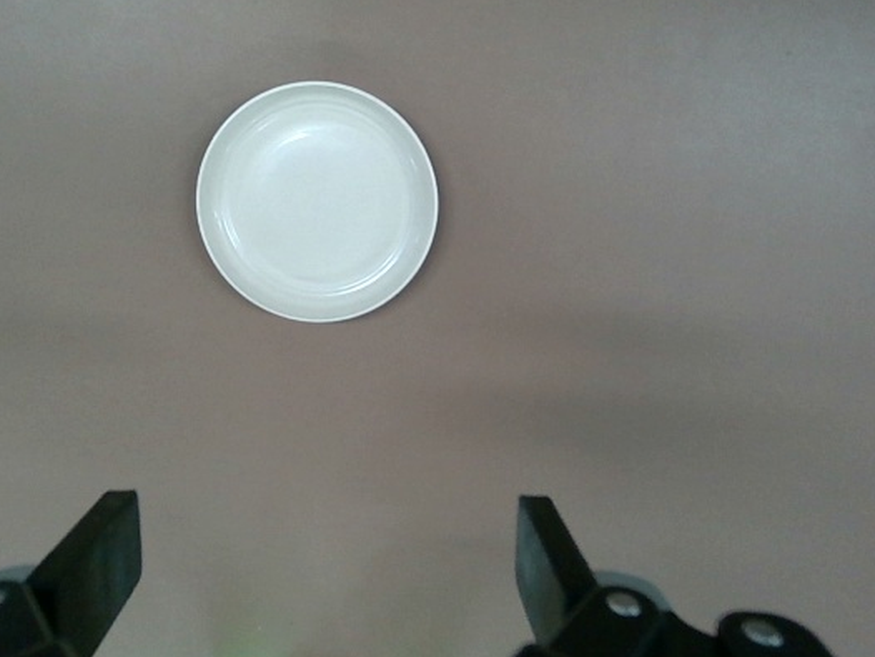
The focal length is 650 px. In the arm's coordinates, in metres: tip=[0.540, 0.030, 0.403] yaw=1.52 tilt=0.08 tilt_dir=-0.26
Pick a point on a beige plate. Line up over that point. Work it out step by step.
Beige plate: pixel (318, 202)
Spot straight below the gripper: (367, 256)
Gap right in the image: about -0.040 m
Gap up in the image: about 0.047 m
Image right, in the arm's axes = (cos(yaw), sin(yaw)) = (cos(1.52), sin(1.52)) = (0.051, 0.999)
Image up, in the arm's axes = (-sin(yaw), cos(yaw)) = (-0.999, 0.051)
Move = gap right * image right + gap up * image up = -0.040 * (0.051, 0.999) + 0.047 * (-0.999, 0.051) = (-0.049, -0.038) m
Goal = tip + move = (0.540, 0.030) + (-0.049, -0.038) = (0.491, -0.008) m
Distance to move = sqrt((-0.049)^2 + (-0.038)^2) = 0.062 m
Already lined up (within 0.02 m)? 0.062 >= 0.02, so no
